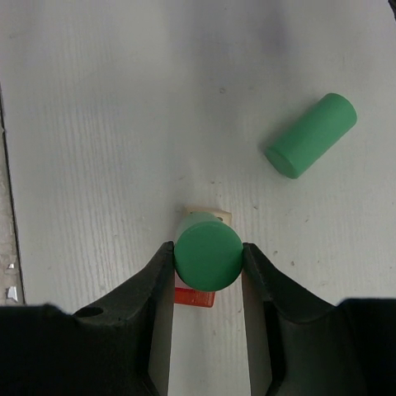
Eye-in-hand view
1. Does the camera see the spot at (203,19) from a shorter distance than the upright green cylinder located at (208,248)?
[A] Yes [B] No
[B] No
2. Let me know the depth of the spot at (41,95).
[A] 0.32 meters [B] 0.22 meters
[B] 0.22 meters
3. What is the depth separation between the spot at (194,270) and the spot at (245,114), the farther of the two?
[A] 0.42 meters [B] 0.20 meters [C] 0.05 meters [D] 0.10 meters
[D] 0.10 meters
